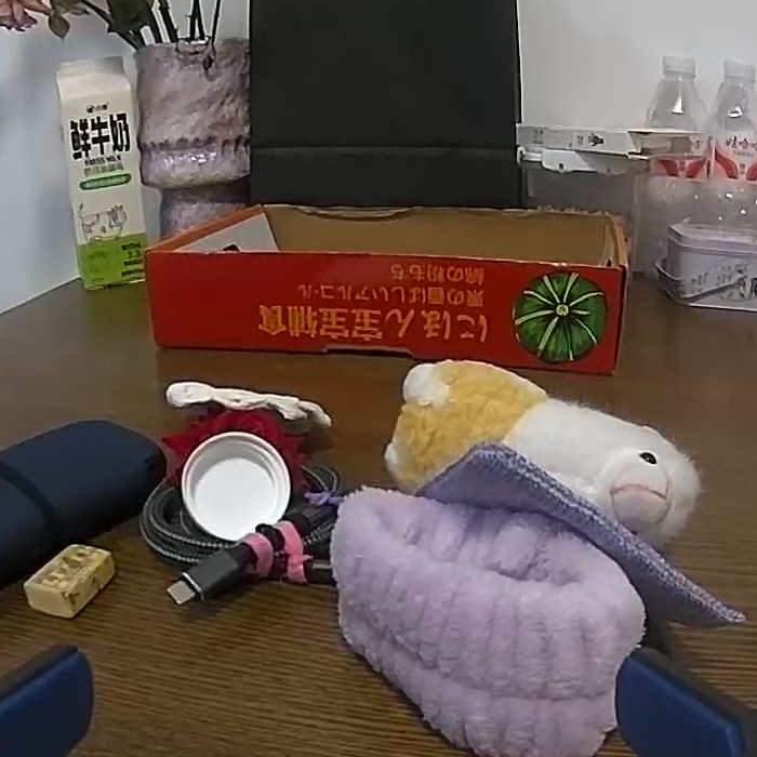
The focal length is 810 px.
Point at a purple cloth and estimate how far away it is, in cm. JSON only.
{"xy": [490, 477], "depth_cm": 22.2}
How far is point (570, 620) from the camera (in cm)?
19.4
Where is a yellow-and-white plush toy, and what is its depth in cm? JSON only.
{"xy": [622, 467], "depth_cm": 27.1}
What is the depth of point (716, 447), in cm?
39.9
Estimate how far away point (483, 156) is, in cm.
66.9
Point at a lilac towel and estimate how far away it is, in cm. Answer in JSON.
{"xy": [495, 619], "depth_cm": 20.0}
